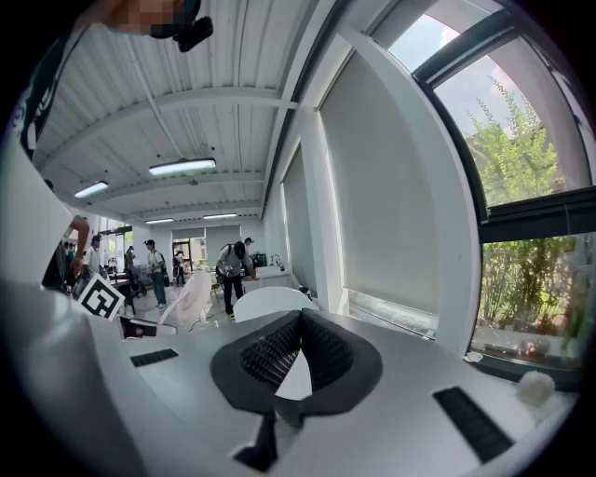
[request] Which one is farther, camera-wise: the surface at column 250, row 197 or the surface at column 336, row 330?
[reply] the surface at column 250, row 197
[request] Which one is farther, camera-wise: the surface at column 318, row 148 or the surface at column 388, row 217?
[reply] the surface at column 318, row 148
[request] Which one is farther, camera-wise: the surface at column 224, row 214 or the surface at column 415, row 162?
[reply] the surface at column 224, row 214
